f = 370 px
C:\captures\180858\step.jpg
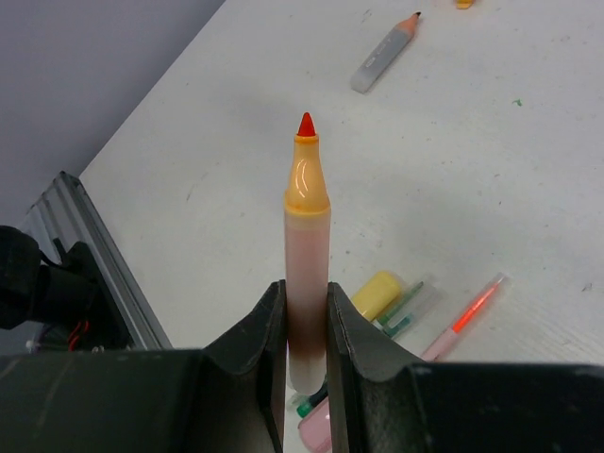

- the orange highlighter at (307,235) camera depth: 107 mm
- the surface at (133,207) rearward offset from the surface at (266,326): 407 mm
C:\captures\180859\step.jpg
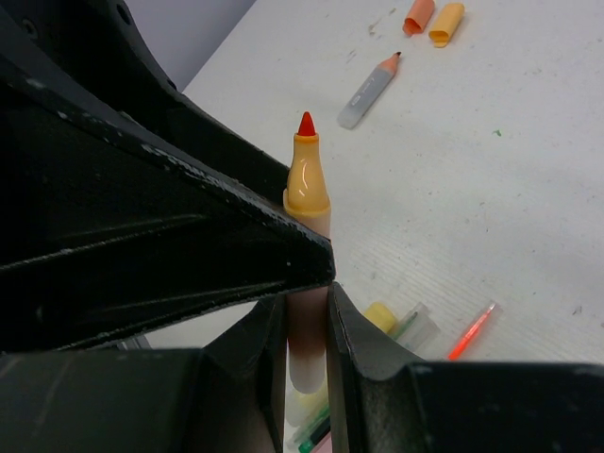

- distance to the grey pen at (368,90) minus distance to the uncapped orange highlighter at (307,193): 294 mm
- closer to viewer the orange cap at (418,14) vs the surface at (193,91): the orange cap at (418,14)
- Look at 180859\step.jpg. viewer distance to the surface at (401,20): 438 mm
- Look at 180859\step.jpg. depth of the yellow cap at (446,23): 378 mm
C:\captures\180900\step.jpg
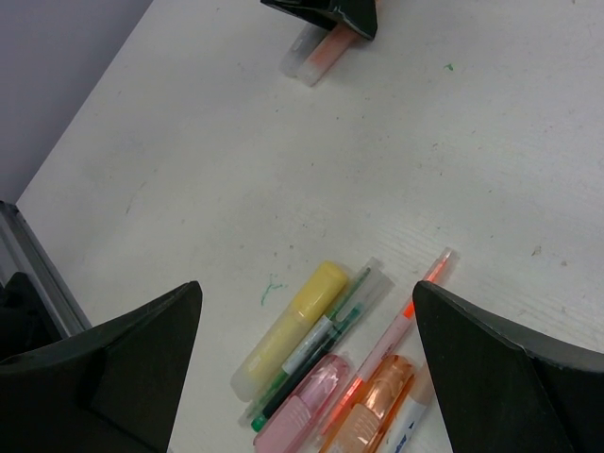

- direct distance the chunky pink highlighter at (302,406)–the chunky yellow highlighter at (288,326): 53 mm
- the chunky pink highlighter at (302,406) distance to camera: 242 mm
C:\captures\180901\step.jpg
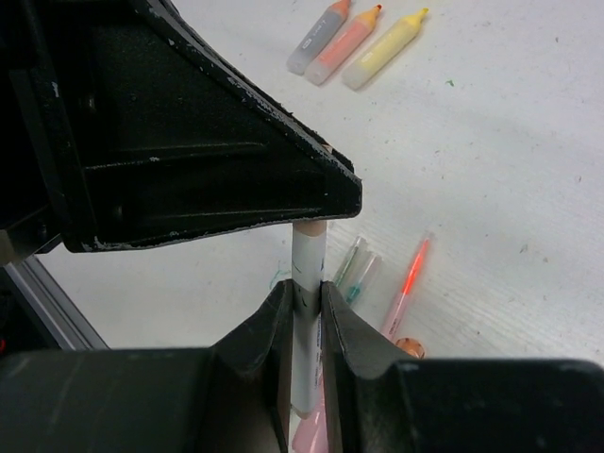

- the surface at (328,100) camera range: 359 mm
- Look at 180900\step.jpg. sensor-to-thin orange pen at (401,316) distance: 237 mm
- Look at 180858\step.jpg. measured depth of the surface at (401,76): 371 mm
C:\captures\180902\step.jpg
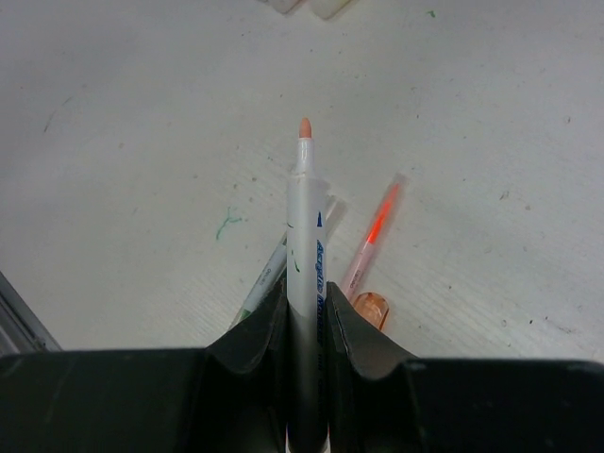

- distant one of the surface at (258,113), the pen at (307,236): the surface at (258,113)
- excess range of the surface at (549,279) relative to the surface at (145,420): 179 mm
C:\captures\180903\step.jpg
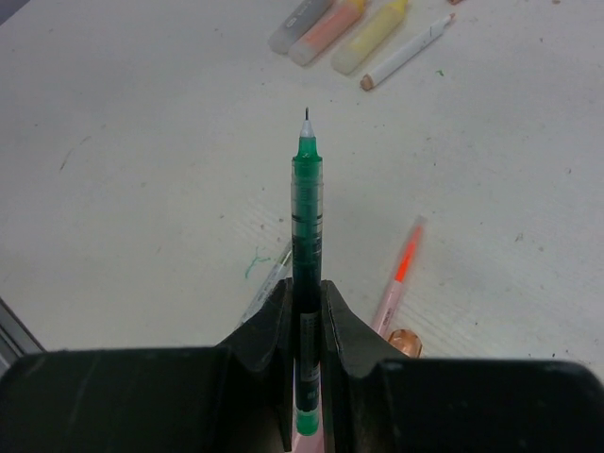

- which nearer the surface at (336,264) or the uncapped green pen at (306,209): the uncapped green pen at (306,209)
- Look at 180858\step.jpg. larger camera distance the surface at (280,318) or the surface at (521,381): the surface at (280,318)
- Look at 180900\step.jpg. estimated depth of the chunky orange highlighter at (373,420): 218 mm
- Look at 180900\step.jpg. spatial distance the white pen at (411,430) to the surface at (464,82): 244 mm
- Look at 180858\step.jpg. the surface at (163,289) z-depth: 413 mm
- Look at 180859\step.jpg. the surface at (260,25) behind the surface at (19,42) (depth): 525 mm
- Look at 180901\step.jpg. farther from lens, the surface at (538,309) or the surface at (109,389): the surface at (538,309)
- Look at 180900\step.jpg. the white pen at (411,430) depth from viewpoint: 215 mm
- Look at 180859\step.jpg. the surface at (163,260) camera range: 91 mm
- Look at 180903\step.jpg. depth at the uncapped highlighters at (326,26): 346 mm
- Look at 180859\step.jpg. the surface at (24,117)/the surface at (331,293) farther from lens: the surface at (331,293)
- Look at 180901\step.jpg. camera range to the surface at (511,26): 322 mm
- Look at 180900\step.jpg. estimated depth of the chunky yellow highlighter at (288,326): 262 mm
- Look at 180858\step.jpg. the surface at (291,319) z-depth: 123 mm
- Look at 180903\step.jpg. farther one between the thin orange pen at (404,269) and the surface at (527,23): the surface at (527,23)
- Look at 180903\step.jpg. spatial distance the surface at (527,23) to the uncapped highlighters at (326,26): 177 mm
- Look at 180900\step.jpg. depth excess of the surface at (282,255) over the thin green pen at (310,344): 43 mm
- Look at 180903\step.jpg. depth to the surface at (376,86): 323 mm
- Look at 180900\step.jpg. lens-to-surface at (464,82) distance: 277 mm
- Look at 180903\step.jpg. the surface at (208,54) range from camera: 377 mm
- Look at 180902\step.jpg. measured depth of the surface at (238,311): 248 mm
